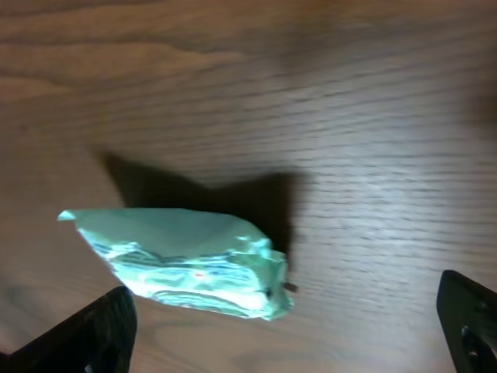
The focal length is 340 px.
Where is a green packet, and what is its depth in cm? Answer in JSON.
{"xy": [193, 259], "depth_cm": 15.0}
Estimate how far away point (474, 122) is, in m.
0.114
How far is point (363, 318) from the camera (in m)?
0.185
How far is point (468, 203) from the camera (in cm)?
13.0
